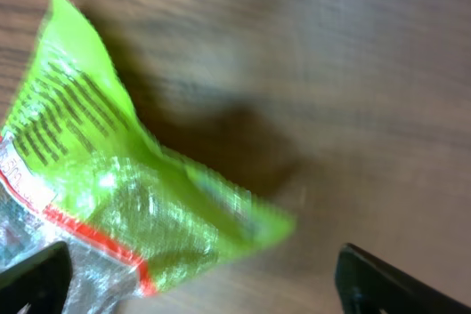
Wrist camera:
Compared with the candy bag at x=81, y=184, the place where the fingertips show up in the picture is lower.
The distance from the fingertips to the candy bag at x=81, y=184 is 61 millimeters.
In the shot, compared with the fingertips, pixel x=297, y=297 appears lower.
